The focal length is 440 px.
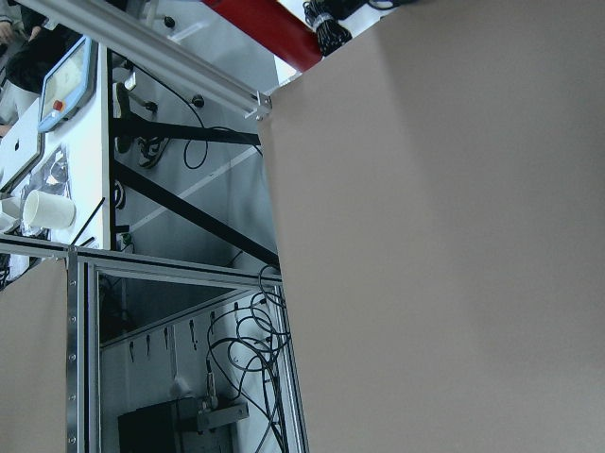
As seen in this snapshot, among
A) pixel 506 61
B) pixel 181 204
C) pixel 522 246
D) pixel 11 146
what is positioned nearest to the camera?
pixel 522 246

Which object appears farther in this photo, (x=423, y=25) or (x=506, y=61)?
(x=423, y=25)

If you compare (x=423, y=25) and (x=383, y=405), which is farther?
(x=423, y=25)

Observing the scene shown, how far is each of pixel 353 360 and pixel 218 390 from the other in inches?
43.41

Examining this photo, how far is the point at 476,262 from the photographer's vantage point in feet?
1.394

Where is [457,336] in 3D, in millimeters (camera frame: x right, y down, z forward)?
(148, 104, 424)

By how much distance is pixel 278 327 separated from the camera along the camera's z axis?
1.357m

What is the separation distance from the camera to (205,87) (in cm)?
53.5

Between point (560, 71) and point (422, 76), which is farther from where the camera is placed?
point (422, 76)

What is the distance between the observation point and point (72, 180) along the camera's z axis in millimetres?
1118

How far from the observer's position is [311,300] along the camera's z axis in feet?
1.744

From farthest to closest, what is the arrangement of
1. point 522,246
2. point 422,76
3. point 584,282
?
point 422,76 > point 522,246 > point 584,282

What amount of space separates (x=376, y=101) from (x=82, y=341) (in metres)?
0.749

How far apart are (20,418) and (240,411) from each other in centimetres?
60.8

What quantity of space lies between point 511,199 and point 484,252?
56 millimetres

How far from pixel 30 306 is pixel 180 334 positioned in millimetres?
702

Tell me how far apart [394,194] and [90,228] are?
801mm

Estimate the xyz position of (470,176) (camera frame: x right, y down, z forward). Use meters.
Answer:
(0.169, -0.053, 0.444)

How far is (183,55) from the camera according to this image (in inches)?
19.69

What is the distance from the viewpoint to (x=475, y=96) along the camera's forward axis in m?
0.456

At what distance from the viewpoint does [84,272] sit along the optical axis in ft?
3.067

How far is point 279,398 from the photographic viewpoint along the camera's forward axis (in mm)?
1310

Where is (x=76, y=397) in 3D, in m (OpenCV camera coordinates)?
(-0.438, 0.326, 0.847)
